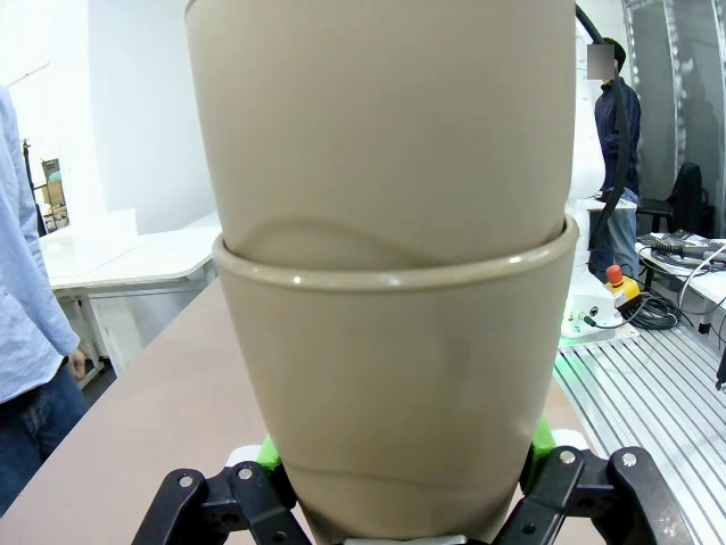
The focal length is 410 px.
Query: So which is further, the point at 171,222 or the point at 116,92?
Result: Comparing the point at 171,222 with the point at 116,92, the object at greater depth is the point at 171,222.
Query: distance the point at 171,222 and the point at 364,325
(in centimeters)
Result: Taking depth into account, the point at 171,222 and the point at 364,325 are 260 cm apart.
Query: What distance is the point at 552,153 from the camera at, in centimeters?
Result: The point at 552,153 is at a depth of 6 cm.
